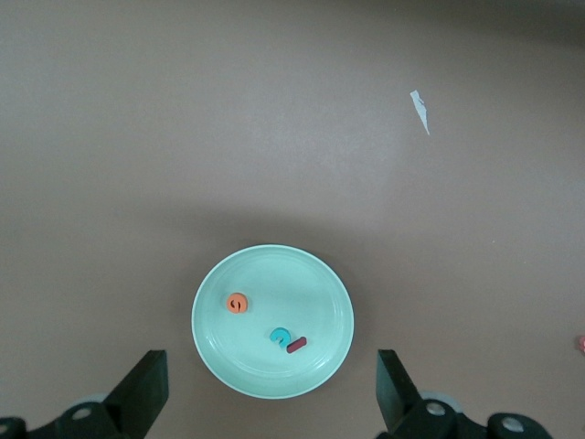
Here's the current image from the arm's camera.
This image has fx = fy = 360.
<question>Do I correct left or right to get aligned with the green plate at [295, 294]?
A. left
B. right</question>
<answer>B</answer>
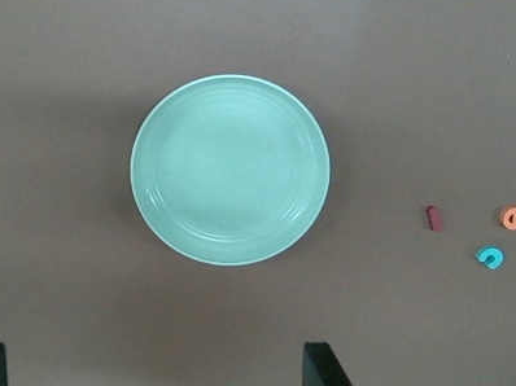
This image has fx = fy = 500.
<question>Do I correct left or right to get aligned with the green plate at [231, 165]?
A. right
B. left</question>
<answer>A</answer>
